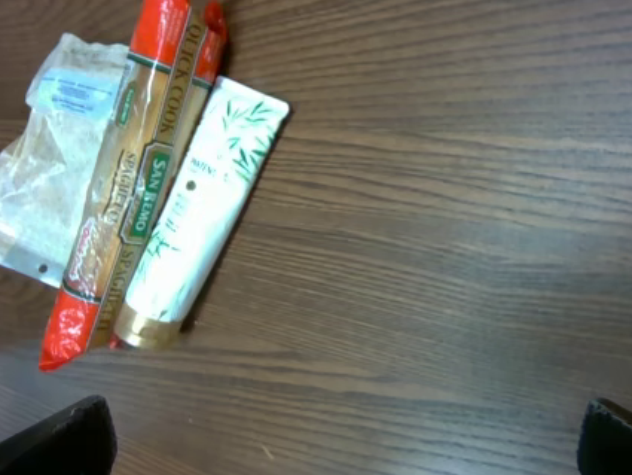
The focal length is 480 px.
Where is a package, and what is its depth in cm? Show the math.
Pixel: (23, 221)
Edges: (5, 266), (83, 42)
Apparent size = √((83 − 5)² + (266 − 42)²) = 237 px
Actual size ≈ 21.3 cm
Distance from the camera = focal length × actual size ÷ apparent size = 480 × 21.3 ÷ 237 = 43.1 cm
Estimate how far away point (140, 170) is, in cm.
35.1
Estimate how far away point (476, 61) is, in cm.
30.0
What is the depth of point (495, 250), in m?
0.297
